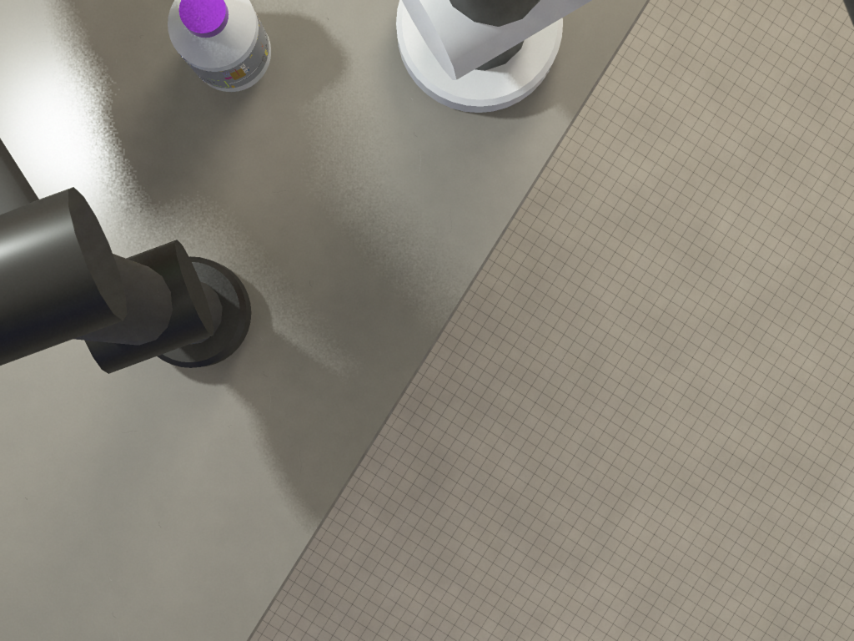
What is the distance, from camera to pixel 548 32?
968mm

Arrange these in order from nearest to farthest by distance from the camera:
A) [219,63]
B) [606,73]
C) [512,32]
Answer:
[512,32], [219,63], [606,73]

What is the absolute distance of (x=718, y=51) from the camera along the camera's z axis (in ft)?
5.591

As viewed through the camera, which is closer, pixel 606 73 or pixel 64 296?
pixel 64 296

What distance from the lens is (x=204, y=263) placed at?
966 mm

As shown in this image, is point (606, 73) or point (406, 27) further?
point (606, 73)

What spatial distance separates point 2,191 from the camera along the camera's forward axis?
573mm

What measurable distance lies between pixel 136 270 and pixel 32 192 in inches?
4.91

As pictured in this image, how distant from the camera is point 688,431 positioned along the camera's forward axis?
1698 mm

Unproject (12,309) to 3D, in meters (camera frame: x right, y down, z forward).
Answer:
(-0.167, -0.005, 0.551)

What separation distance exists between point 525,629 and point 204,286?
0.902 metres

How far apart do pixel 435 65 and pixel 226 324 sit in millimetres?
235

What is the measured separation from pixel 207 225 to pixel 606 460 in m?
0.831

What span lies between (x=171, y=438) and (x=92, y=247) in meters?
0.446

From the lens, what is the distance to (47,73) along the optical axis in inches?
39.47

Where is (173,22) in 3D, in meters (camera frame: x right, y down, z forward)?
(-0.168, -0.198, 0.907)

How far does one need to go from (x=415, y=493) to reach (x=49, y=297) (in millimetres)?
1174

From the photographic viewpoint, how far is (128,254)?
1.001m

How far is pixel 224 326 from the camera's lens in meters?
0.965

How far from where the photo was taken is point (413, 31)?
96.8 centimetres

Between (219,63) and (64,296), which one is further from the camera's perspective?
(219,63)

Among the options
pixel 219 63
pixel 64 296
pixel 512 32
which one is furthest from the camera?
pixel 219 63

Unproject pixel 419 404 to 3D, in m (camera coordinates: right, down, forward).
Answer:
(-0.010, 0.104, 1.698)
